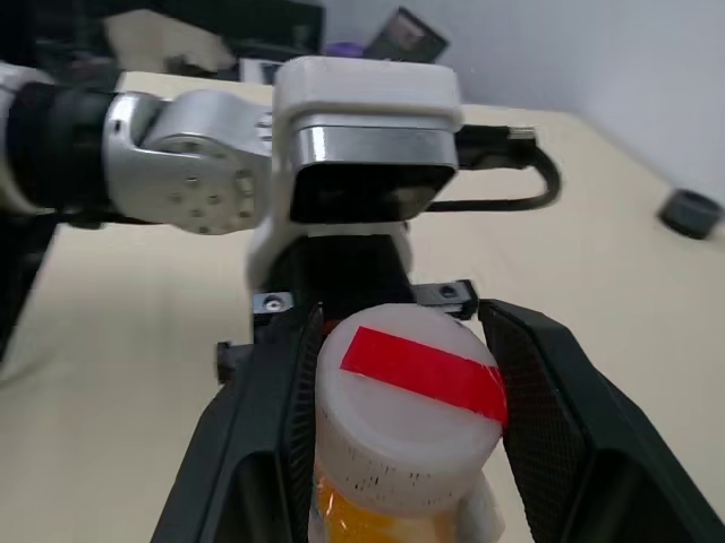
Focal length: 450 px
1. Has the cap at (410, 390) got more than 0.04 meters of space between it and the camera?
(A) Yes
(B) No
A
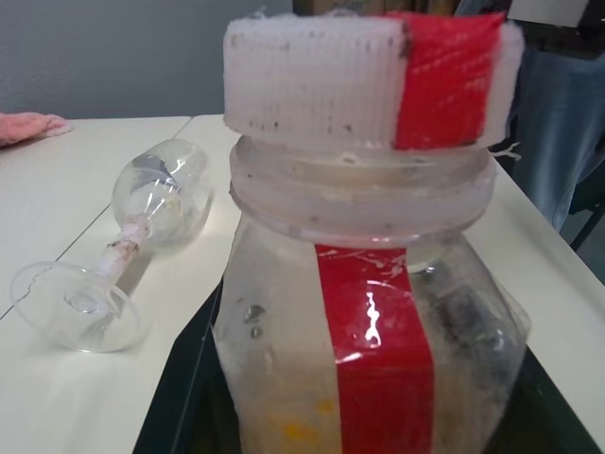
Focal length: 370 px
2. Has the surface at (3, 353) got more than 0.1 meters of space between it and the camera?
(A) No
(B) Yes
B
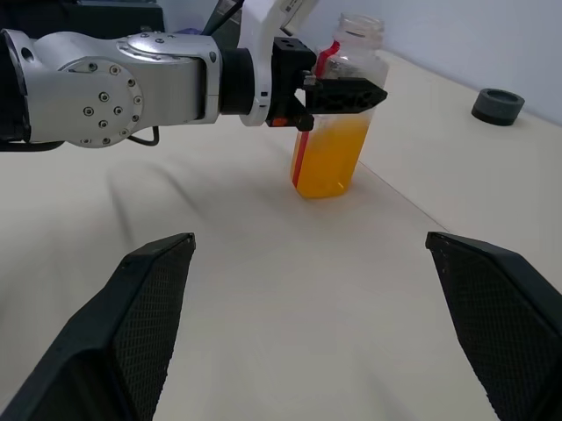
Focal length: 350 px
3. Has the surface at (155, 103) got more than 0.33 meters of space between it and the camera?
(A) No
(B) Yes
A
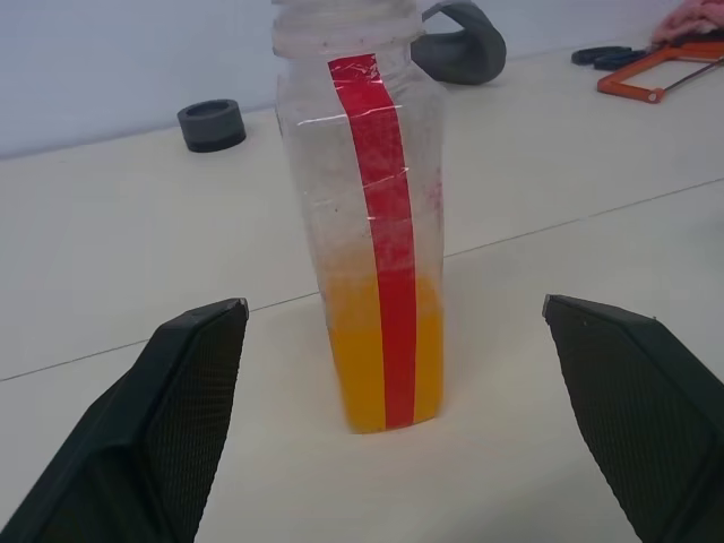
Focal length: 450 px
4. Has the surface at (325, 298) got more than 0.27 meters of space between it and the camera?
(A) No
(B) Yes
A
